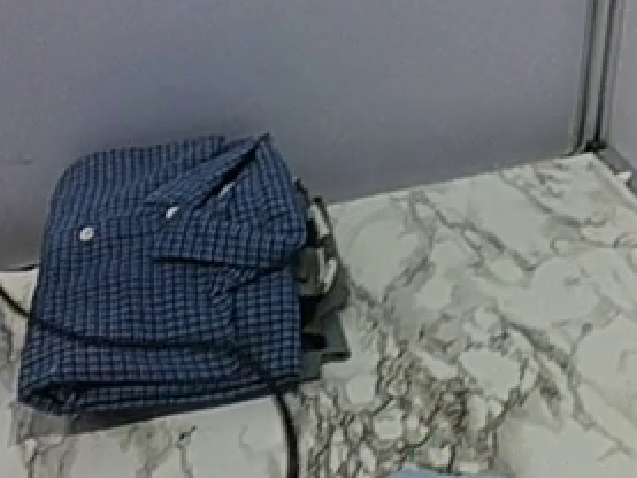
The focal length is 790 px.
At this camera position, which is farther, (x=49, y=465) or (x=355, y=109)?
(x=355, y=109)

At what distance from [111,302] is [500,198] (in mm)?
404

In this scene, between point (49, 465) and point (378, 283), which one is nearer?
point (49, 465)

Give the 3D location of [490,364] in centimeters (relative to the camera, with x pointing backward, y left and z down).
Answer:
(-60.9, -13.5, 9.9)

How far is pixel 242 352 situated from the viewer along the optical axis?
23.25 inches

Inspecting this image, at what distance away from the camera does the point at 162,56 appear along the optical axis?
73.8 centimetres

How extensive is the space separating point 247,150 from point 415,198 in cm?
18.7

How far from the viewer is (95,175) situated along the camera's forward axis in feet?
2.387

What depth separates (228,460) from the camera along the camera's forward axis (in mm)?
555

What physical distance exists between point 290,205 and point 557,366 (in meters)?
0.251

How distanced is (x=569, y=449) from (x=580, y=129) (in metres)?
0.491

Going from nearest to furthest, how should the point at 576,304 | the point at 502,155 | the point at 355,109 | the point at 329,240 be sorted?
the point at 576,304 → the point at 329,240 → the point at 355,109 → the point at 502,155

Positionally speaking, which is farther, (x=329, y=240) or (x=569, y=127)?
(x=569, y=127)

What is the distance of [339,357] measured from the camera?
629mm

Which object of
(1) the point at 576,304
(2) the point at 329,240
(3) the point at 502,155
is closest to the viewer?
(1) the point at 576,304

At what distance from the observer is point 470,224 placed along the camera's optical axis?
2.494 ft

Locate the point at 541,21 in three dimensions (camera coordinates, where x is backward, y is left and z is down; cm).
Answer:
(-81.5, -23.9, -23.7)

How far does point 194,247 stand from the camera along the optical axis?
2.039ft

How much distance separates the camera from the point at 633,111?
0.813 meters

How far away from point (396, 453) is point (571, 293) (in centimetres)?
23.0

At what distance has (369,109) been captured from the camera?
2.714 ft

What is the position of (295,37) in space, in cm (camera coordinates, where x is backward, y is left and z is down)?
(-76.1, 2.5, -19.6)

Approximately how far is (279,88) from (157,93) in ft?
0.401
